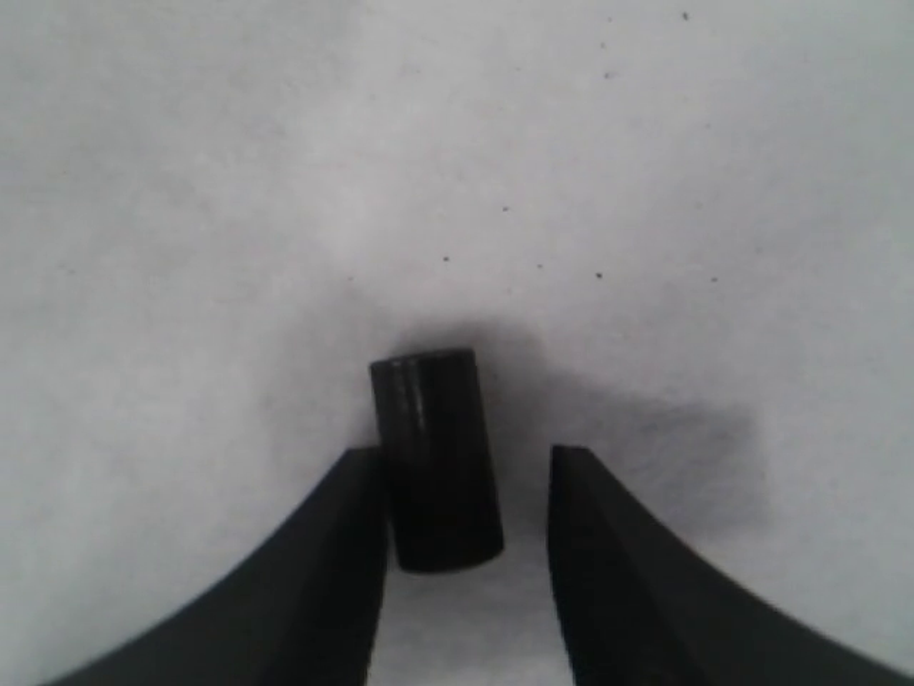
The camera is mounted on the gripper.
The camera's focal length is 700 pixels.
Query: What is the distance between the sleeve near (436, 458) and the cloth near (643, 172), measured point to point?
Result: The distance is about 0.066 m.
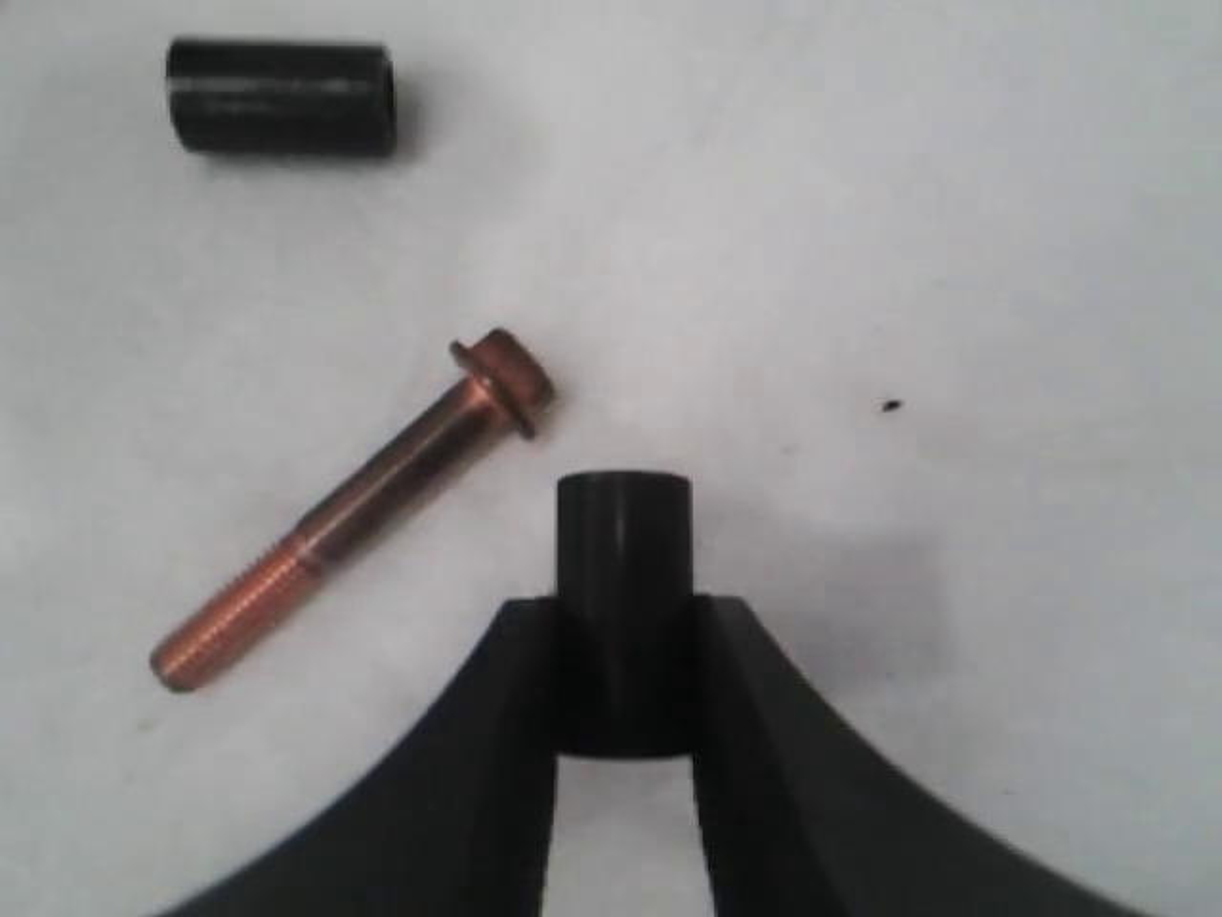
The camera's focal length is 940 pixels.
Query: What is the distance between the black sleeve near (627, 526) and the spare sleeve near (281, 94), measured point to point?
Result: The distance is about 0.089 m.
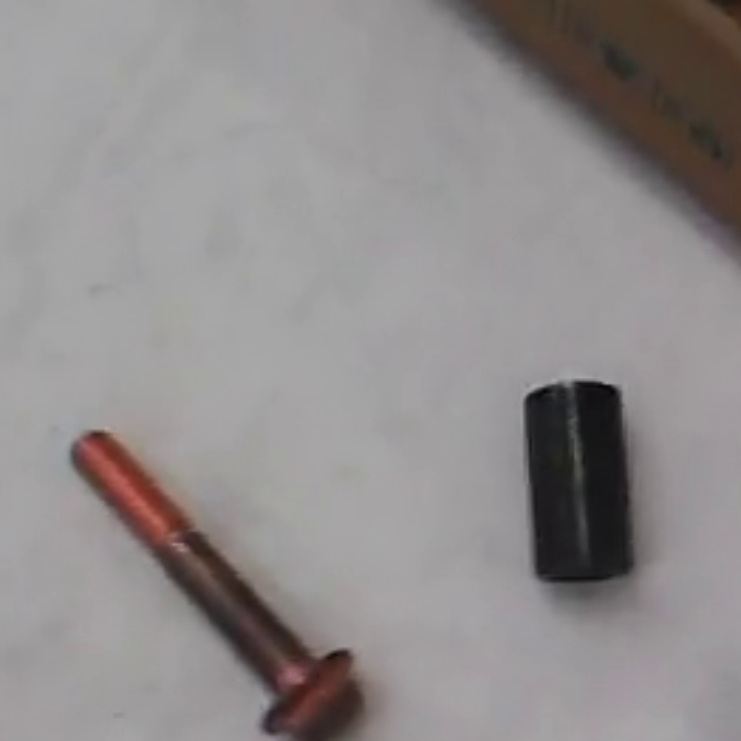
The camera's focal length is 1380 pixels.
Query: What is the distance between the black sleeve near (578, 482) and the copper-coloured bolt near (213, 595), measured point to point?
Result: The distance is about 0.066 m.
